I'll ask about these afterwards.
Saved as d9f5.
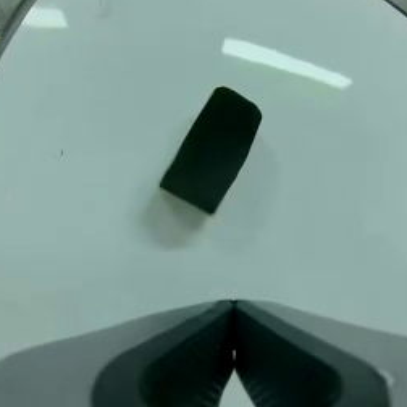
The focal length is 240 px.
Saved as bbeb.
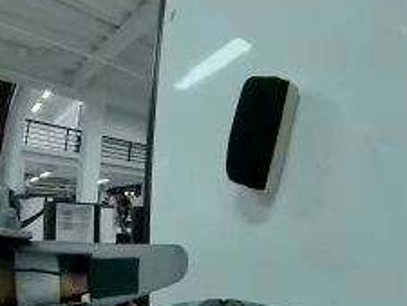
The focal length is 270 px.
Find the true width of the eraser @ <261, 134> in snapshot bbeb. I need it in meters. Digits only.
0.059
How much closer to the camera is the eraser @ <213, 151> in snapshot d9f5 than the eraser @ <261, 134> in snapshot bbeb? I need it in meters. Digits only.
0.050
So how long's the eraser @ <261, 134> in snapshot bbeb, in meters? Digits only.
0.104
